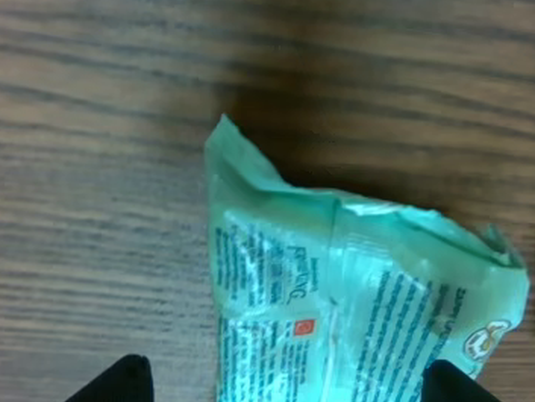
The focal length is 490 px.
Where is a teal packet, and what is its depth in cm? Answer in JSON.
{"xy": [364, 290], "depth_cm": 10.7}
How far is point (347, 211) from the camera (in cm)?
10.4
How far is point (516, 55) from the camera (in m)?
0.119
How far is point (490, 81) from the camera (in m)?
0.122
